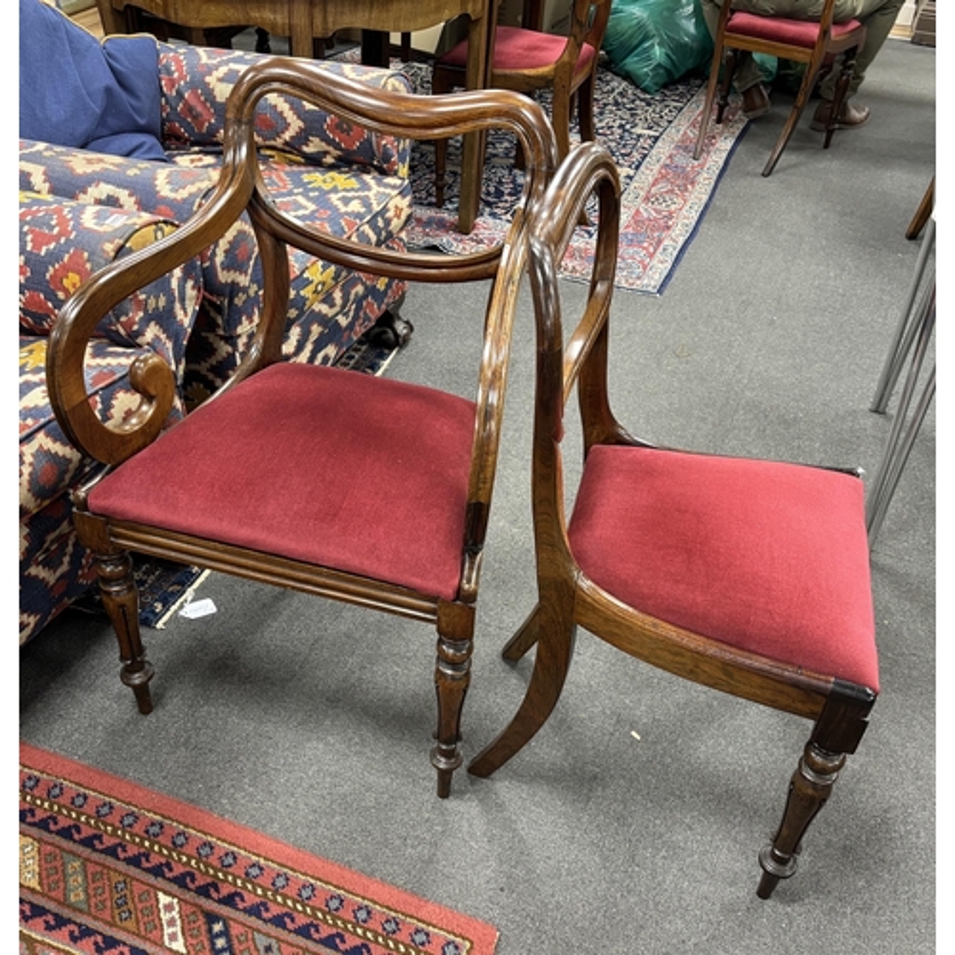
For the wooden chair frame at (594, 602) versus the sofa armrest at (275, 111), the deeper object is the sofa armrest.
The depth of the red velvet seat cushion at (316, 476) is 1.72 meters.
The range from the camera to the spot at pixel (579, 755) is 1.93 meters.
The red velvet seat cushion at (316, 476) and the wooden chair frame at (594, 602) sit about 0.38 meters from each other.
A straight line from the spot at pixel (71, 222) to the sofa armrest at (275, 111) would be 0.72 meters long.
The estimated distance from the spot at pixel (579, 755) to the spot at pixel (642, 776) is 0.09 meters.
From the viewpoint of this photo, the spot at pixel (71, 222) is 1.90 meters away.
